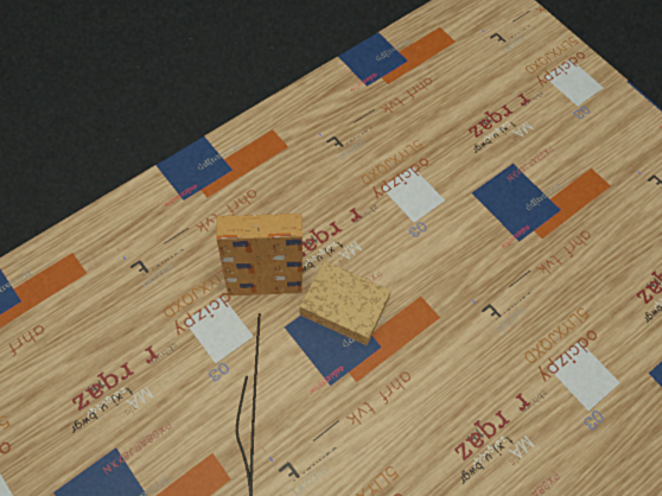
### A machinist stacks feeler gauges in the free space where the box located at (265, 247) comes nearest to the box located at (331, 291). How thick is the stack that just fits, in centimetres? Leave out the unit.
0.9

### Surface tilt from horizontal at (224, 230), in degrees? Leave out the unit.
0

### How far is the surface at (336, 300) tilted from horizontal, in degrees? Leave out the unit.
0

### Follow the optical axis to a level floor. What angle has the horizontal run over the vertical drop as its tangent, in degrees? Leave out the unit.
26

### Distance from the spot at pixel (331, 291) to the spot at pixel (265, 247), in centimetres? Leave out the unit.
12.0

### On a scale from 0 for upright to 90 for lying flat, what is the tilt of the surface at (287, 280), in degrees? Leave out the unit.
0

